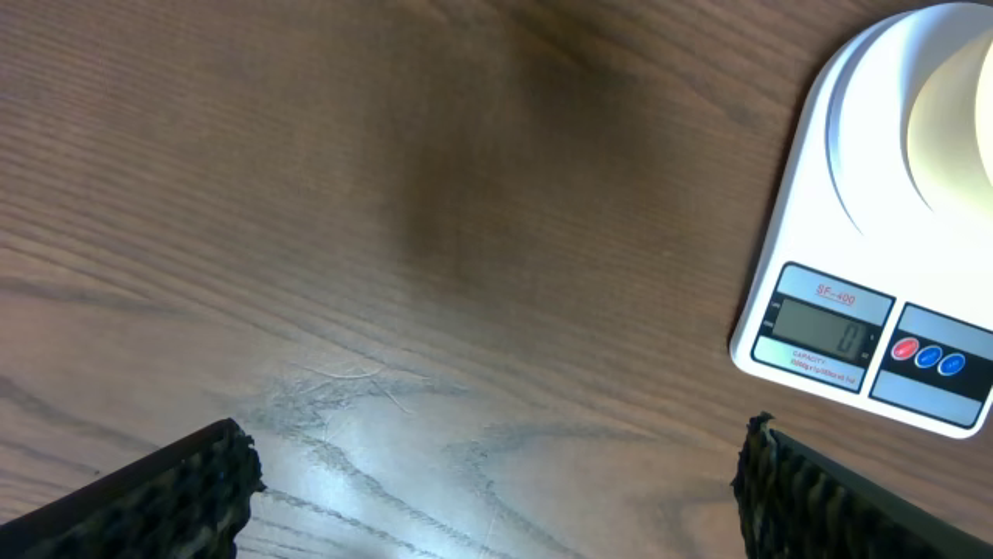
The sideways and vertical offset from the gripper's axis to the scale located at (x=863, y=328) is 0.193 meters right and 0.067 meters down.
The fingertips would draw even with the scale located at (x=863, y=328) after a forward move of 0.156 meters.
